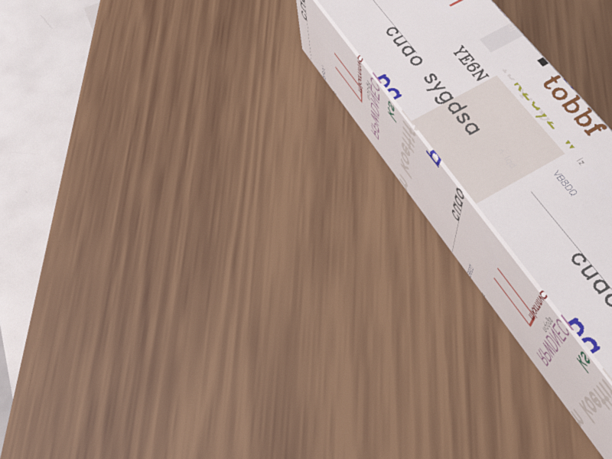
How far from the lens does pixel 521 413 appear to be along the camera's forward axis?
22.1 cm

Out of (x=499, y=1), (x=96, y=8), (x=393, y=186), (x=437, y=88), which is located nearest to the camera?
(x=437, y=88)

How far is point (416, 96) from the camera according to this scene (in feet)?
0.738

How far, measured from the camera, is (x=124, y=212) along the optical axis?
0.852 ft

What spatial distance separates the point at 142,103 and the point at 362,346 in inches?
4.62

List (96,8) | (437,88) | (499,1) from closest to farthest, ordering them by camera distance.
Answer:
1. (437,88)
2. (499,1)
3. (96,8)

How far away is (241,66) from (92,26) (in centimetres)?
35.5

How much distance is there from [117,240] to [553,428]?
0.473 ft

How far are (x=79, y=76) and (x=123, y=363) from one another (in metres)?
0.457

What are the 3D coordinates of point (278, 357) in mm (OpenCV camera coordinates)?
(-8, 38, 234)

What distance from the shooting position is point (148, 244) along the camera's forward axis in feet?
0.833

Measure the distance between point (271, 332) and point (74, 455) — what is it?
2.60 inches

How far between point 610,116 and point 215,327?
14.6 cm

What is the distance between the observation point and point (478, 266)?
0.228m

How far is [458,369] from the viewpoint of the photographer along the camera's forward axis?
0.749 feet

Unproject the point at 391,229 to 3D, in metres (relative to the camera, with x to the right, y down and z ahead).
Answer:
(0.027, 0.000, 0.250)

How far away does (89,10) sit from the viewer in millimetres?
603

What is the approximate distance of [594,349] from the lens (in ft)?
0.620

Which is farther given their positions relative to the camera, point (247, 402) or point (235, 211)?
point (235, 211)

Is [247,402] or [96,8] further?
[96,8]

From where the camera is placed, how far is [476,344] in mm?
231

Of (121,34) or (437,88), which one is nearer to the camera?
(437,88)

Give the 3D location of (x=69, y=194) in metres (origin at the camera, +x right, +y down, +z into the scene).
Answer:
(-0.079, -0.012, 0.264)
